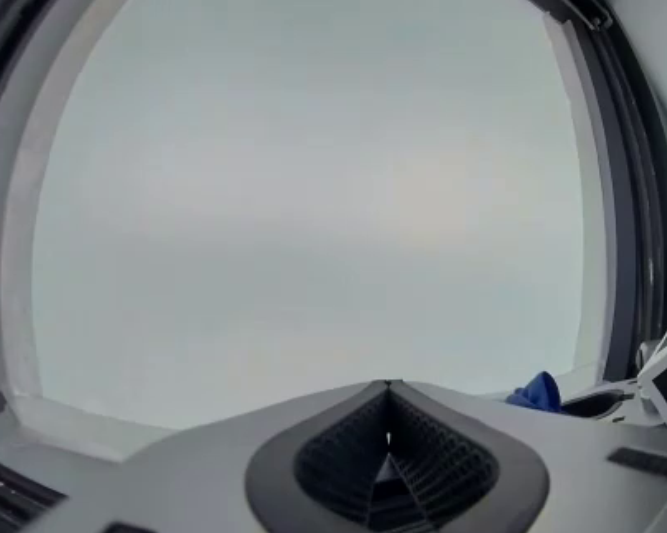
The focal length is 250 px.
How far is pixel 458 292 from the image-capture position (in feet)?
0.69

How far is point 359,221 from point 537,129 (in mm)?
293

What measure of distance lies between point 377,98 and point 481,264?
19.2 centimetres

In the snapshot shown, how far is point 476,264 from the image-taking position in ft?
0.71

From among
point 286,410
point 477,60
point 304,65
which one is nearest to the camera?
point 286,410

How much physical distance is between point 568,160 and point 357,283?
366 mm

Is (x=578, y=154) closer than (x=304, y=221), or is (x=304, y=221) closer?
(x=304, y=221)

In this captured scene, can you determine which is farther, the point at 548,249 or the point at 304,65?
the point at 548,249

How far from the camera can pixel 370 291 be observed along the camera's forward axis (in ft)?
0.66

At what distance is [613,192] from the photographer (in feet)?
0.78

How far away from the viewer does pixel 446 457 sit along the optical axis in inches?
2.50

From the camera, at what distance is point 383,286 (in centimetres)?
20.3

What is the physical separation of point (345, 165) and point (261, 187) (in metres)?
0.07

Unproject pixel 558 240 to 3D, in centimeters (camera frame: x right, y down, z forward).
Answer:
(28.7, -3.3, 23.8)

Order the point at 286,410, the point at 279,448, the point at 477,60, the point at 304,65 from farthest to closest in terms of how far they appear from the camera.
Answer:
the point at 477,60
the point at 304,65
the point at 286,410
the point at 279,448

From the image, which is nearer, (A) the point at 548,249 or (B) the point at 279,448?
(B) the point at 279,448

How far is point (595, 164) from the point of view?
0.26 metres

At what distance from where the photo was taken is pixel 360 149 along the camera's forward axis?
200mm

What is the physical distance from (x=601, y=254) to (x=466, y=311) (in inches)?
11.94

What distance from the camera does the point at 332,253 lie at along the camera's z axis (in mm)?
198

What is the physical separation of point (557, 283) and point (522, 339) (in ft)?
0.31

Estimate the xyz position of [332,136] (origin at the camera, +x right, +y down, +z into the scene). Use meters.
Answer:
(-0.004, -0.110, 0.196)

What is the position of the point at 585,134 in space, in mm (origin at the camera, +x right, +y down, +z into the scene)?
(414, -229, 255)
